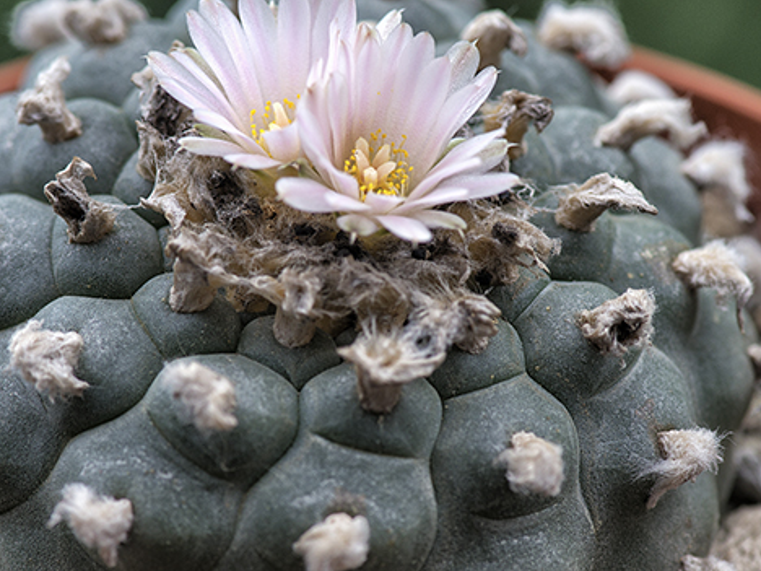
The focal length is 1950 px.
Give me the direct distance from the pink flower at (394, 134) to the blue-green cactus body at (303, 431).
1. 2.9 cm
2. 0.8 cm
3. 1.5 cm
4. 5.5 cm
1
Edge to edge, how wide is the pink flower at (394, 134)?
2.1 cm
Camera-to-brown dried debris on crown at (599, 202) range?
1. 61.3 cm
2. 33.8 cm
3. 18.6 cm
3
